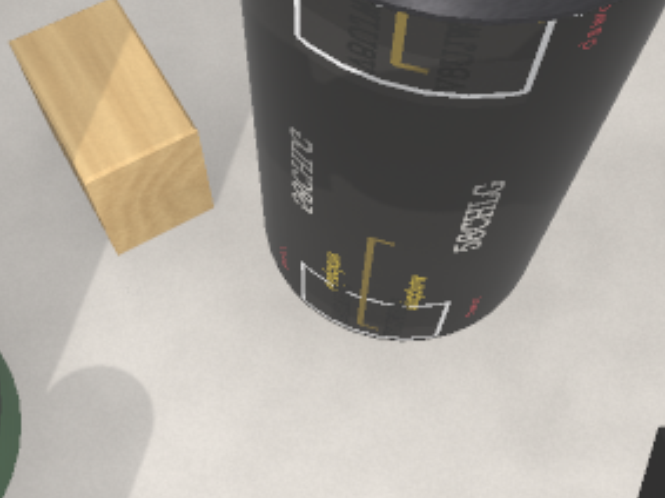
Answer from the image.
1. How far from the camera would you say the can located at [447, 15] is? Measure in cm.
around 10.6 cm
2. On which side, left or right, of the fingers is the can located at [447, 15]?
right
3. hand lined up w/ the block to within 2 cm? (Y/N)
N
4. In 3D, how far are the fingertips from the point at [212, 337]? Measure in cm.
around 12.1 cm
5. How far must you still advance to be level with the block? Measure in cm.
around 11.2 cm
